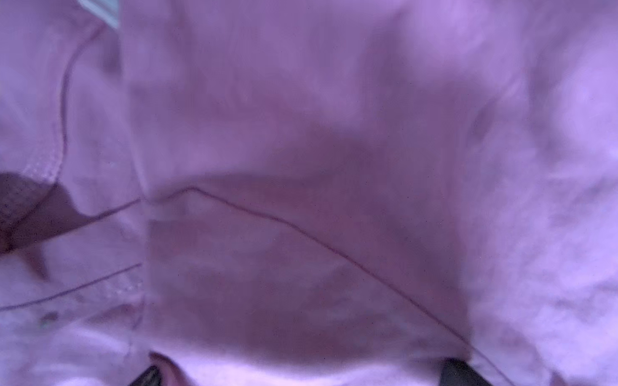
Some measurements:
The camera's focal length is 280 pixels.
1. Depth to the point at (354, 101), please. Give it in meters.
0.078 meters
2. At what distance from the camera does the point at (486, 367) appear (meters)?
0.087 meters
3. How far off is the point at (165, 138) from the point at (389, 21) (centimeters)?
6.4 centimeters
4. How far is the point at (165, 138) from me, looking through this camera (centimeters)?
7.7 centimeters
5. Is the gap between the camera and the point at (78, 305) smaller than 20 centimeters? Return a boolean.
true
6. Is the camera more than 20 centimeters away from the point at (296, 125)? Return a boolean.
false
